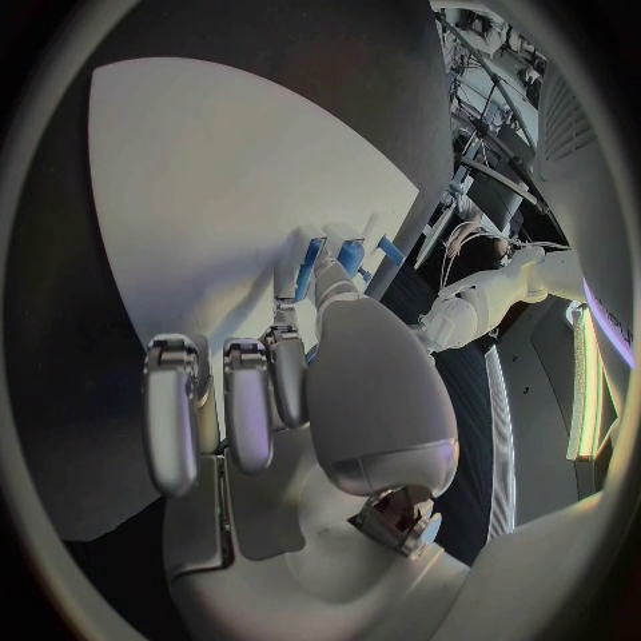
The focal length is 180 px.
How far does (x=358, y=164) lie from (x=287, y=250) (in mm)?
78

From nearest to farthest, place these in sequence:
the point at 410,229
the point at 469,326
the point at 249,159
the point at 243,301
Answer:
the point at 249,159, the point at 243,301, the point at 469,326, the point at 410,229

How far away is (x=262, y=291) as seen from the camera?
0.425 ft

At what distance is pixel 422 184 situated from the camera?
26.2cm

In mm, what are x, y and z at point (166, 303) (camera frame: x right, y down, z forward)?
(-76, -6, 73)

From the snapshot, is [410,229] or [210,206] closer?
[210,206]

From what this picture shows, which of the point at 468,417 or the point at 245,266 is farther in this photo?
the point at 468,417

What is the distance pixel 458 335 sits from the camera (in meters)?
0.296

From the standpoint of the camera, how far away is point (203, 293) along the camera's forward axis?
89mm

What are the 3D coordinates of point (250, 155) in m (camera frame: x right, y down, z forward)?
(-0.029, -0.059, 0.064)

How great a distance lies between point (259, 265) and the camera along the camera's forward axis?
0.111m

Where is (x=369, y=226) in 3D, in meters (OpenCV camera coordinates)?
(0.063, -0.087, 0.194)

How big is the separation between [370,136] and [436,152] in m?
0.231

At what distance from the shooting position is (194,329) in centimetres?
9.7

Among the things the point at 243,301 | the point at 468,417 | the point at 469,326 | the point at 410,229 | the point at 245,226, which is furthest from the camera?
the point at 468,417

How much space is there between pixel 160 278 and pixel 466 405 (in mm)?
2134

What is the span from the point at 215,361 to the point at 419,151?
0.308 m

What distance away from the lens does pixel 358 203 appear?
151mm

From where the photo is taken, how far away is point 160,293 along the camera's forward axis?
68mm

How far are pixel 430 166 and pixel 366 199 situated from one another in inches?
8.38

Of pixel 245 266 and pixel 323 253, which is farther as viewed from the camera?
pixel 323 253

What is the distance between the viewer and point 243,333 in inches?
5.56
